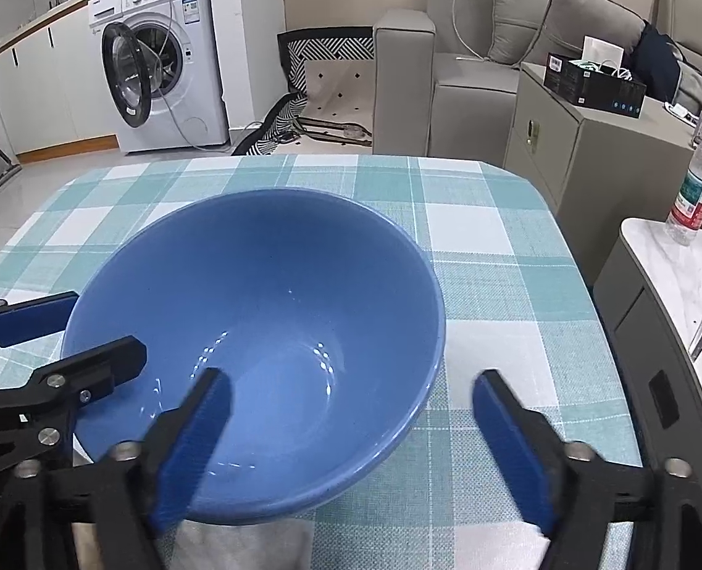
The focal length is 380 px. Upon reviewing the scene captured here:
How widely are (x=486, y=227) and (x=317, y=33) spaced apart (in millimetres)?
1737

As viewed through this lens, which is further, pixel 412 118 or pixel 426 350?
pixel 412 118

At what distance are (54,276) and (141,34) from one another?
4.605ft

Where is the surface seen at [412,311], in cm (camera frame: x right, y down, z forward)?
(2.6, 1.1, 15.8)

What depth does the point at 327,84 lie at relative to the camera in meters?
1.786

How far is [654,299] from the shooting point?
402 mm

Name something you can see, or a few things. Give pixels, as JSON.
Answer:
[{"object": "water bottle", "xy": [697, 184]}]

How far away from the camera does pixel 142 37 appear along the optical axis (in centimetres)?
112.6

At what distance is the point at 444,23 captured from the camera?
53.27 inches

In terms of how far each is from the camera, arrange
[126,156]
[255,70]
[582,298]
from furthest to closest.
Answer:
[126,156] > [255,70] > [582,298]

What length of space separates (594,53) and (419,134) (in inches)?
25.76

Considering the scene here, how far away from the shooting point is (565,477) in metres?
0.064

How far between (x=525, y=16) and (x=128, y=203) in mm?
1552

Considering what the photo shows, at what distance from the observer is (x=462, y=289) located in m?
0.290

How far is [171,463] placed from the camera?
0.068 meters

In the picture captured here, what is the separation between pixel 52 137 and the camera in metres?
1.636

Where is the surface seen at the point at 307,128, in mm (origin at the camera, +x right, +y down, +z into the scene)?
(-200, -710, 1612)

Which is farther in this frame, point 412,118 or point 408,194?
point 412,118
